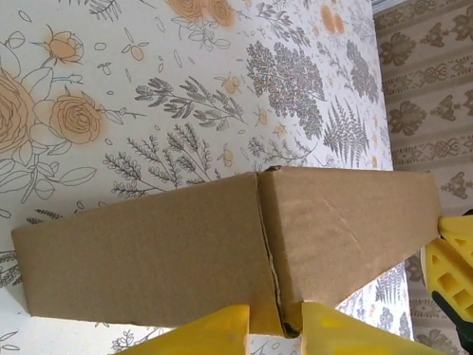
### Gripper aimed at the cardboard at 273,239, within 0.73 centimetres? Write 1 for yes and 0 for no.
0

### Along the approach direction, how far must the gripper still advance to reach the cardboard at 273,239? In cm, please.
1.1 centimetres forward.

